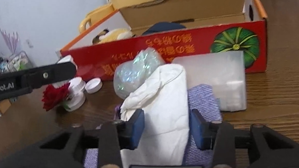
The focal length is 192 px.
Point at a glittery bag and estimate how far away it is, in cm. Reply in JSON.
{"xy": [135, 72], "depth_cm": 20.5}
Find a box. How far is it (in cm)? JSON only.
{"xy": [192, 47], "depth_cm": 22.5}
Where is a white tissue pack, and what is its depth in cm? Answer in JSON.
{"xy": [162, 109], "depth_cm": 14.1}
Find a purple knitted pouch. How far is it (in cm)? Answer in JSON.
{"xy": [204, 101], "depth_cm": 14.7}
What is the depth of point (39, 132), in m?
0.240
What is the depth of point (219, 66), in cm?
18.9
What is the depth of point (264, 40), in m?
0.194
